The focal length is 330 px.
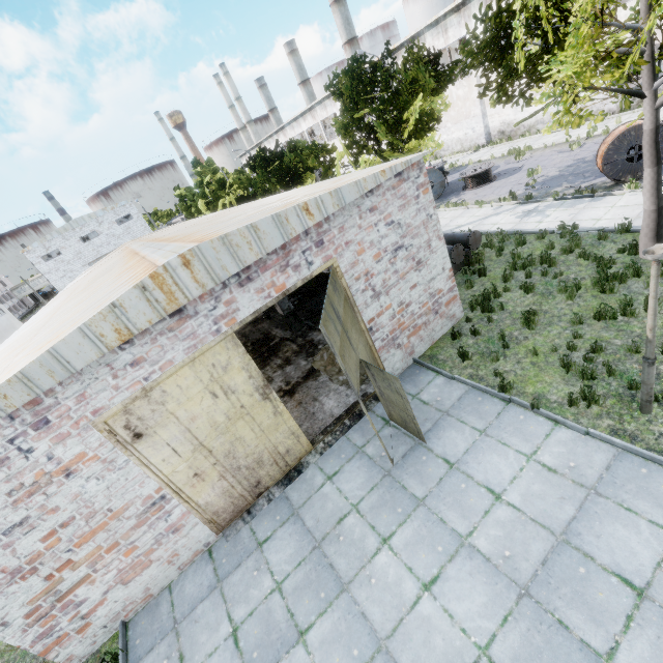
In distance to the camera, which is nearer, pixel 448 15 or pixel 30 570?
pixel 30 570

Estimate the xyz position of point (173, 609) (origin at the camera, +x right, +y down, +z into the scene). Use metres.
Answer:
(-3.24, 5.71, 6.80)

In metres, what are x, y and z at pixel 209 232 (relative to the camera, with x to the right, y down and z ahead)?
(-2.79, -2.27, 7.60)

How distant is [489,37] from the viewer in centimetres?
698

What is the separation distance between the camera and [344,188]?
713cm

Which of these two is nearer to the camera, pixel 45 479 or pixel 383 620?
pixel 383 620

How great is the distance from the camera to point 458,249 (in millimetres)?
12070

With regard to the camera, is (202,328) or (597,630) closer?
(597,630)

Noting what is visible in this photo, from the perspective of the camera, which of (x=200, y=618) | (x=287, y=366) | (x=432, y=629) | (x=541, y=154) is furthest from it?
(x=541, y=154)

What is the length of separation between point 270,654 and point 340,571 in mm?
1613

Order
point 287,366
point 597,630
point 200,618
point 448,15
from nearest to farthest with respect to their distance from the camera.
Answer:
1. point 597,630
2. point 200,618
3. point 287,366
4. point 448,15

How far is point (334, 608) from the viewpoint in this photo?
5.64 m

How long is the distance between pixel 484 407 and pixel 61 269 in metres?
70.9

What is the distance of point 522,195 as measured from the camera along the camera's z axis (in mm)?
16688

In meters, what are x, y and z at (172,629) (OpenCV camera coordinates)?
(-3.11, 5.83, 6.49)

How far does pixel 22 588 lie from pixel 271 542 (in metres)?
4.36

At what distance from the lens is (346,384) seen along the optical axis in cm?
1016

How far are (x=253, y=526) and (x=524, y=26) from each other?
12.3m

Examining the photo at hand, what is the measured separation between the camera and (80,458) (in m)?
5.86

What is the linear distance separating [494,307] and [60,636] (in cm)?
1292

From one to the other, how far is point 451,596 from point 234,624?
3973 millimetres

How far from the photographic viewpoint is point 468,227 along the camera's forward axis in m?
15.4

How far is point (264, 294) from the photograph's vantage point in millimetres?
6980
